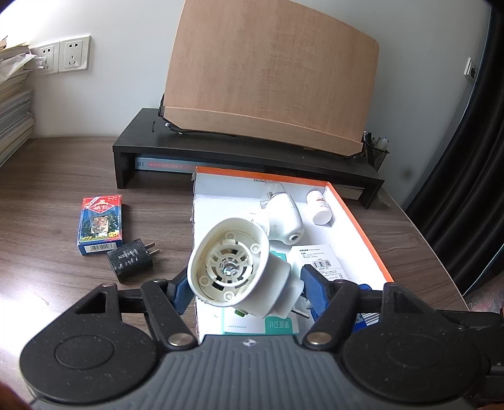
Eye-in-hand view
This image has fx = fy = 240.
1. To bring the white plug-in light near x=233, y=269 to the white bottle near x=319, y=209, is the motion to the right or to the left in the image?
right
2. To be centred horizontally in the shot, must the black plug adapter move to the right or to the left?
right
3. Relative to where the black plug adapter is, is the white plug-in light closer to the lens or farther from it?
closer
